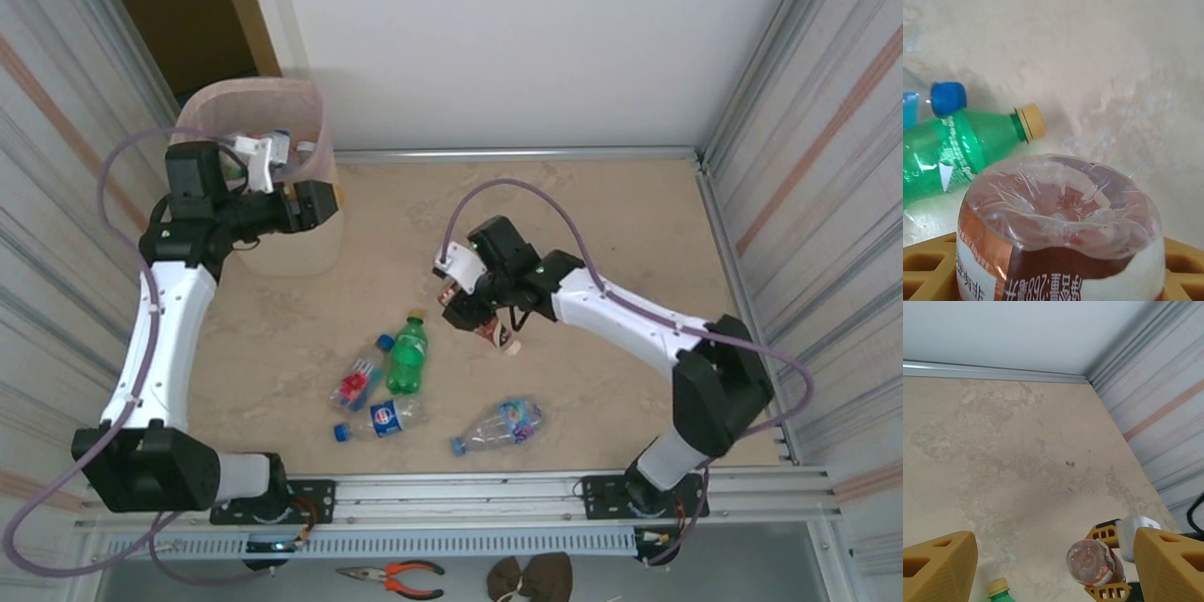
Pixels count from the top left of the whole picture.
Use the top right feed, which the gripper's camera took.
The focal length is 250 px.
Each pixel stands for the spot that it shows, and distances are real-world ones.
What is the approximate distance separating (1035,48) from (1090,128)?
0.10 metres

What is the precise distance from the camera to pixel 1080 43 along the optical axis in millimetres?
259

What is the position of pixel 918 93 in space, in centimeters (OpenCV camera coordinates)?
(-11.6, -4.9, 20.8)

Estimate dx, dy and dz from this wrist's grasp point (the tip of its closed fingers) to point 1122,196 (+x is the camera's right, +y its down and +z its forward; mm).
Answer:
(22, -19, -19)

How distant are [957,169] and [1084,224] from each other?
14.1 cm

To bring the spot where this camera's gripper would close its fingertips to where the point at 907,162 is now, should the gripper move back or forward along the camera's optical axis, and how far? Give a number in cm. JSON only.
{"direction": "forward", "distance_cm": 8.3}

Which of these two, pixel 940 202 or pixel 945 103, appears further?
pixel 940 202

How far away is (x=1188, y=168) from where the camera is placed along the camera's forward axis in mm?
235

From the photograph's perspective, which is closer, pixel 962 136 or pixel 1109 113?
pixel 962 136

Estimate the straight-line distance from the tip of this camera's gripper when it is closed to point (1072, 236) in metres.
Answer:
0.04

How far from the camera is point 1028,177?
7.9 centimetres

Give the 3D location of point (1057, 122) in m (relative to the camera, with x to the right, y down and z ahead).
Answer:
(0.003, -0.027, 0.242)

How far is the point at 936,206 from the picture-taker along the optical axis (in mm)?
224

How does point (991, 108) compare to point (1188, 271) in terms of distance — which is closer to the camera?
point (1188, 271)

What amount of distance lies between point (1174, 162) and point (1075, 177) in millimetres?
187

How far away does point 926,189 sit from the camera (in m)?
0.18

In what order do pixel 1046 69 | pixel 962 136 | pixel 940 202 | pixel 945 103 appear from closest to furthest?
1. pixel 962 136
2. pixel 945 103
3. pixel 940 202
4. pixel 1046 69

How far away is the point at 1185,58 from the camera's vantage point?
0.26 metres

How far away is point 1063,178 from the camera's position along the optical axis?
81 mm

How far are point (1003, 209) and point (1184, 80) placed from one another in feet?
0.84

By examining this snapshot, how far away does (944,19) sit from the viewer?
10.32 inches

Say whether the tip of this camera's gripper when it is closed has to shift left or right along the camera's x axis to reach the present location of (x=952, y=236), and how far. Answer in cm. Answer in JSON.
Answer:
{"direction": "left", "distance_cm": 3.3}

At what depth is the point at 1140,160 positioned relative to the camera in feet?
0.77

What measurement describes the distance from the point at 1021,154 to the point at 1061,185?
6.32 inches

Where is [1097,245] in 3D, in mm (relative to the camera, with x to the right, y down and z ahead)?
(9, 20, 52)

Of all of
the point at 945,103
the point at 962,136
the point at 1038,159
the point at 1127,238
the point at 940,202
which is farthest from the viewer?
the point at 940,202

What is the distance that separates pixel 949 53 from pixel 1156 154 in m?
0.23
